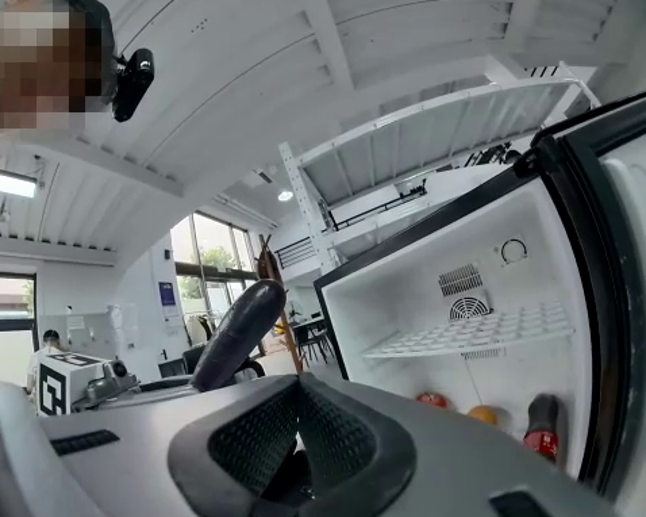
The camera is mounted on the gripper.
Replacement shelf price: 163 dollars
[request] Measure how far the fridge at (481, 320) and the surface at (272, 370) are from each other. Use meters. No need to be exact.
[reply] About 4.0 metres.
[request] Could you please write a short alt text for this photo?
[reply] A gripper's view of an eggplant and an open fridge in a bright, white-walled room.
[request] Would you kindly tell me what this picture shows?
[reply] It shows a wide-angle view from a gripper in a bright indoor space, with a dark purple eggplant near the centre and an open fridge on the right holding a bottle with a red label and a couple of round red and orange items.
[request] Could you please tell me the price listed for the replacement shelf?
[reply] The replacement shelf is listed at 163 dollars.
[request] what depth is the surface at (180, 251) at
Use meters. No need to be exact.
[reply] Somewhere near 3.6 metres.
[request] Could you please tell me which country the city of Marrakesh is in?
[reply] Marrakesh is in Morocco.
